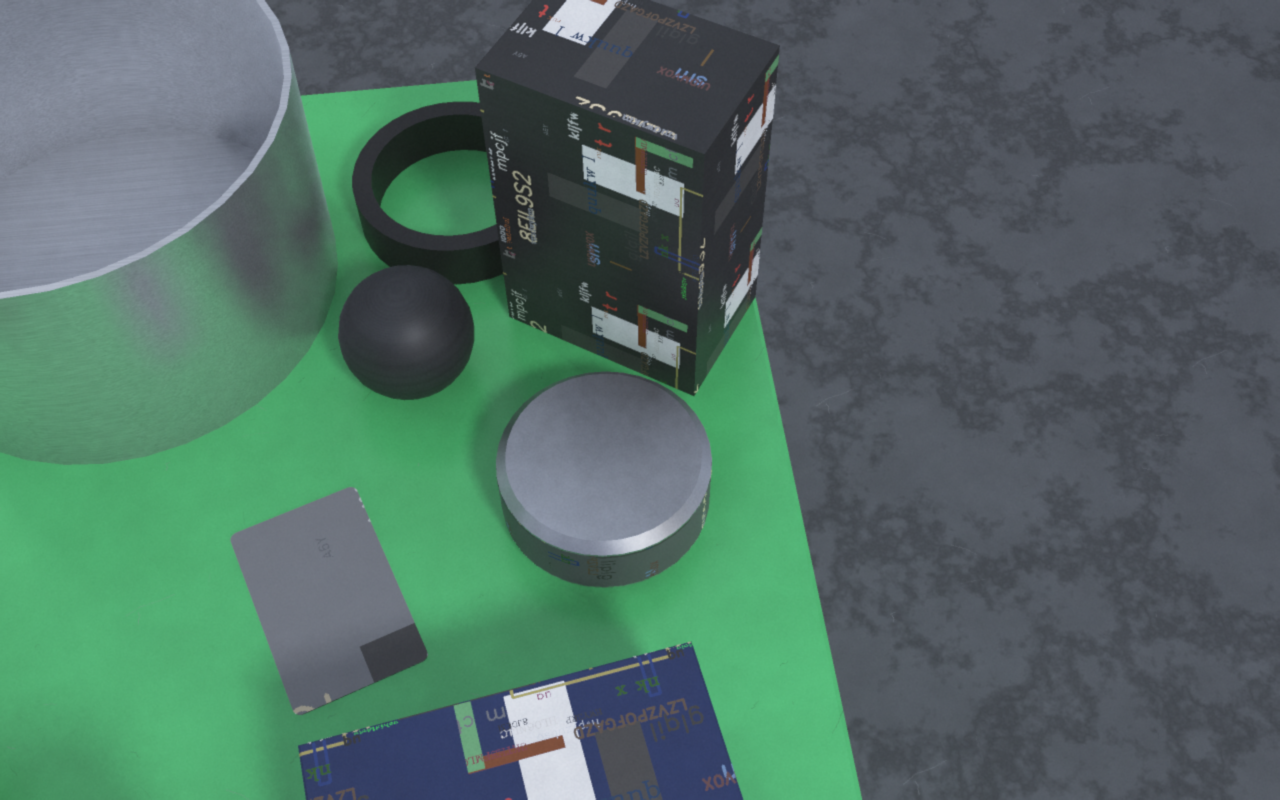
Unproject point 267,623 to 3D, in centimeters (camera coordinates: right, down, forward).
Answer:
(-14.5, 8.7, 54.6)

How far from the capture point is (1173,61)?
1685mm

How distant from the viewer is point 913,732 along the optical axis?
47.91 inches

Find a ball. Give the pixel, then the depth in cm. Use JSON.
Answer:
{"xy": [406, 332], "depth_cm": 56.3}

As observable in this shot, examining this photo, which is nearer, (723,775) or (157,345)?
(723,775)

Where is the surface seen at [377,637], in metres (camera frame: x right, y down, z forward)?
(-0.102, 0.092, 0.543)

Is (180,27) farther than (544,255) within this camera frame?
Yes

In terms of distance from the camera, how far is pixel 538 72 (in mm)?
505

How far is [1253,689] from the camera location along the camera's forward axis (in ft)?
4.057

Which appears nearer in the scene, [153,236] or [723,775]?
[723,775]

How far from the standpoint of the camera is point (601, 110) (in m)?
0.494

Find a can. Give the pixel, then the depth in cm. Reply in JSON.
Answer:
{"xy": [604, 478], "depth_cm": 54.2}

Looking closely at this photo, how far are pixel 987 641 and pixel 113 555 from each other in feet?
2.915

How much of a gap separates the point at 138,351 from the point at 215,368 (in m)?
0.039

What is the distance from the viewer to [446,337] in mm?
570

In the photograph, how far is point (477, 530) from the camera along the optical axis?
0.570 m

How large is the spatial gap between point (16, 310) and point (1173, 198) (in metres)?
1.354

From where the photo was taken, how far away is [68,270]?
2.110 ft

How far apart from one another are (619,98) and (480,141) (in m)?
0.200
